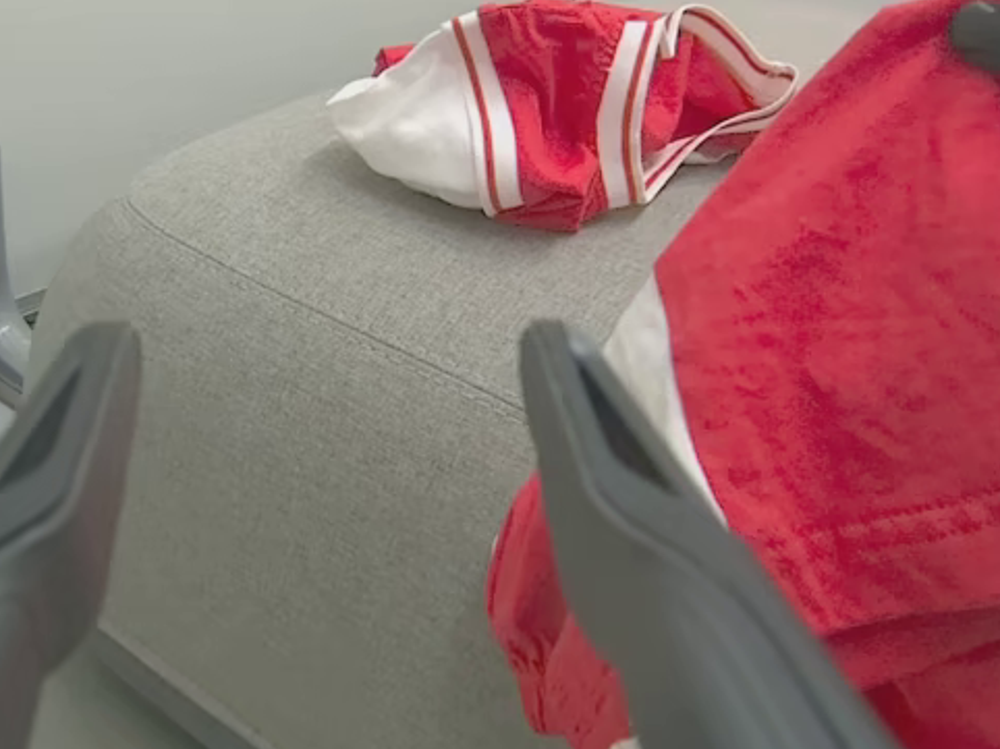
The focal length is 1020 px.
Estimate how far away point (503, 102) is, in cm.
43.5
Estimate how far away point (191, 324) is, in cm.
44.0
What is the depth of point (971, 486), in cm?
18.0
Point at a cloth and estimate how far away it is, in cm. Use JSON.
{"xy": [542, 111], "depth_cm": 43.3}
